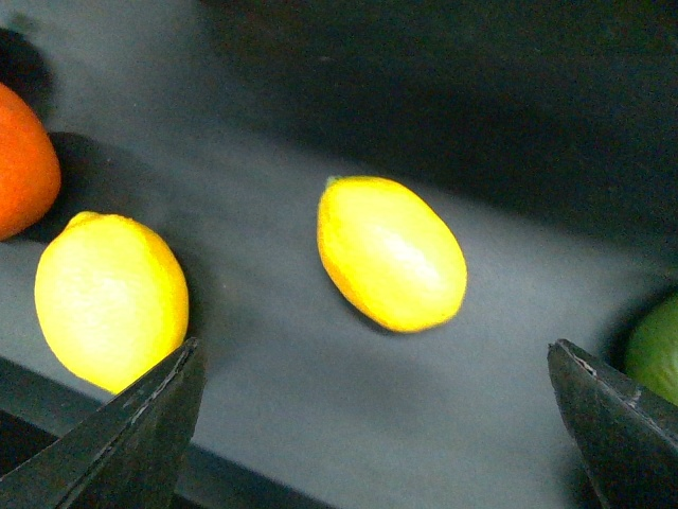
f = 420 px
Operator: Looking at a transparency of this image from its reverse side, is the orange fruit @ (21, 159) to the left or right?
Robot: right
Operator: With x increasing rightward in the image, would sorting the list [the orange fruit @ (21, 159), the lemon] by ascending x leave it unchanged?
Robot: yes
